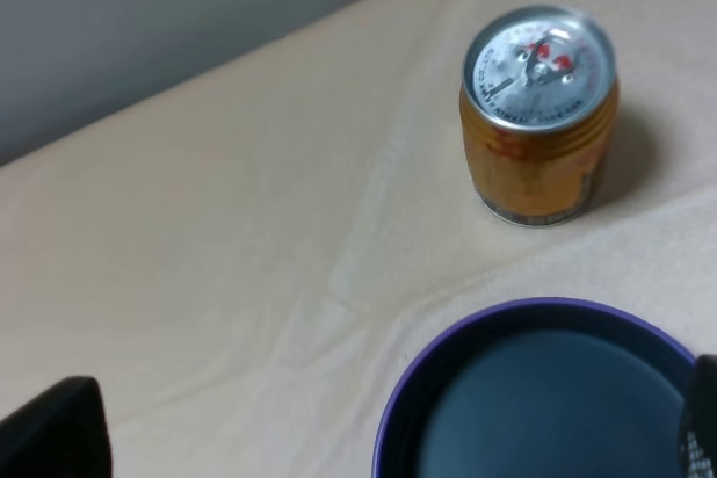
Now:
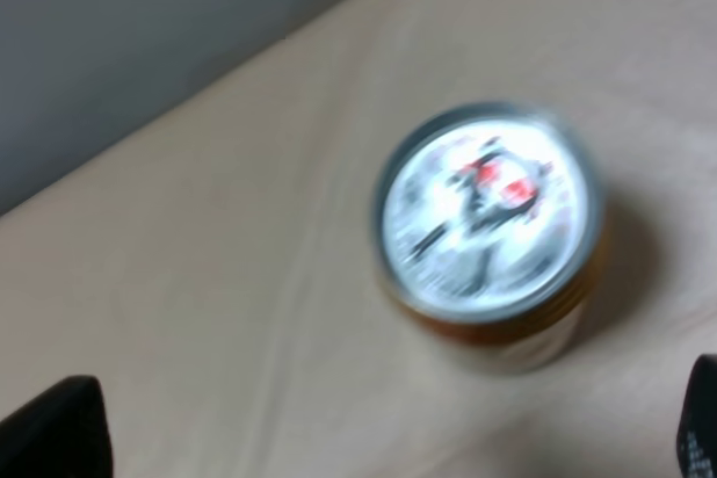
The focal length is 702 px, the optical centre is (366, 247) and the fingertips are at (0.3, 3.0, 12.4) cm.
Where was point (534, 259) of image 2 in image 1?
[570, 101]
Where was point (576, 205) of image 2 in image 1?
[599, 71]
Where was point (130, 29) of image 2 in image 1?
out of view
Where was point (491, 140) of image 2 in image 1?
[545, 31]
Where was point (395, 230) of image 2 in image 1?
[479, 79]
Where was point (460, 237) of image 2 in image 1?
[522, 87]
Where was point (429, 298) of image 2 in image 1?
[499, 120]
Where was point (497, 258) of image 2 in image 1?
[546, 100]
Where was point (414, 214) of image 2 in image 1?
[492, 71]
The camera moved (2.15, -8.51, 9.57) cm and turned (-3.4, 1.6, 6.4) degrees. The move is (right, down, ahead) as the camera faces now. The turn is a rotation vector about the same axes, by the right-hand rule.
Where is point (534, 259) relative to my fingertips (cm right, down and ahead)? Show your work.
Match in image 1: (570, 101)
Lens distortion: small
Corrected for the turn = (570, 101) rotated by (3.4, -1.6, -6.4) degrees = (532, 37)
Shift in y = 37 − 259 = -222 px
Pixels from centre = 37 − 247 = -210 px
Depth = (focal length × move down − pixels from centre × move ahead) / shift = (702 × (-8.51) − (-210) × 9.57) / (-222) = (-5974.02 − (-2009.7)) / (-222) = -3964.32 / (-222) = 17.9 cm
Right of the camera = (x − centre x) × depth / focal length = (534 − 366) × 17.9 / 702 = 4.3 cm
Down from the camera = (y − centre y) × depth / focal length = (259 − 247) × 17.9 / 702 = 0.3 cm
From the fingertips = (right, down, depth) − fingertips = (4.3, 0.3, 17.9) − (0.3, 3.0, 12.4) = (4.0, -2.7, 5.5) cm
Between the fingers? no
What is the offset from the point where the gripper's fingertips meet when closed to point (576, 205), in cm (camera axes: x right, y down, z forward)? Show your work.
Match in image 1: (599, 71)
Lens distortion: small
Corrected for the turn = (599, 71) rotated by (3.4, -1.6, -6.4) degrees = (558, 4)
Shift in y = 4 − 205 = -201 px
Pixels from centre = 4 − 247 = -243 px
Depth = (focal length × move down − pixels from centre × move ahead) / shift = (702 × (-8.51) − (-243) × 9.57) / (-201) = (-5974.02 − (-2325.51)) / (-201) = -3648.51 / (-201) = 18.2 cm
Right of the camera = (x − centre x) × depth / focal length = (576 − 366) × 18.2 / 702 = 5.4 cm
Down from the camera = (y − centre y) × depth / focal length = (205 − 247) × 18.2 / 702 = -1.1 cm
From the fingertips = (right, down, depth) − fingertips = (5.4, -1.1, 18.2) − (0.3, 3.0, 12.4) = (5.1, -4.1, 5.8) cm
Between the fingers? no
